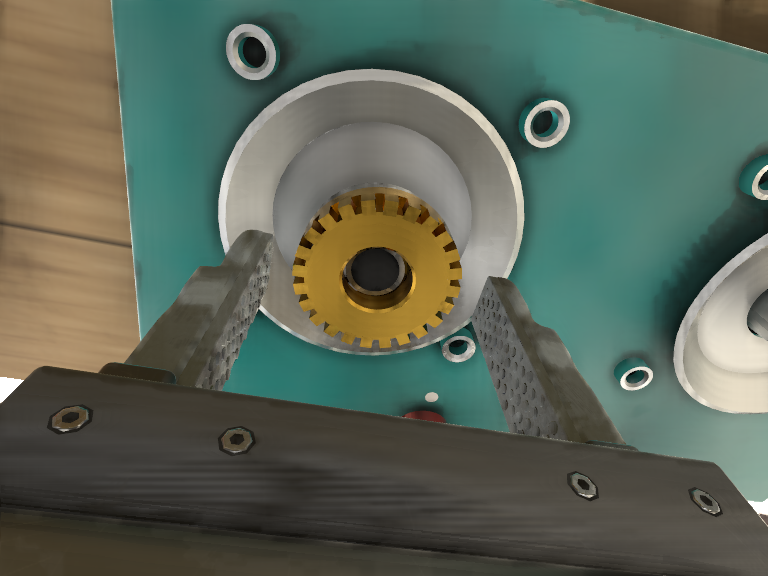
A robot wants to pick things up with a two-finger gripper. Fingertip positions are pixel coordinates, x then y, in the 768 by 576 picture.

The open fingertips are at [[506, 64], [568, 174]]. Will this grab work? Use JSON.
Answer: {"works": true}

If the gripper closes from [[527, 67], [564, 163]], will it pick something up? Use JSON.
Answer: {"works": true}

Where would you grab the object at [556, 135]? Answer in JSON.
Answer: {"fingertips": [[518, 71], [561, 167]]}

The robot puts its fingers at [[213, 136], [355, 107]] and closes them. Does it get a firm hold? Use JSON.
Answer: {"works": false, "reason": "misses"}

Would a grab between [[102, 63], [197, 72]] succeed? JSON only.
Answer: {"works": false, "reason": "misses"}

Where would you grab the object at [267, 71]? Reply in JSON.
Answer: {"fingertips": [[183, 75], [330, 23]]}

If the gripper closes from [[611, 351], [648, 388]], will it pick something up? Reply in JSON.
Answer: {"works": true}

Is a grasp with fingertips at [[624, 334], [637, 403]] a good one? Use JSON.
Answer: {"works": true}

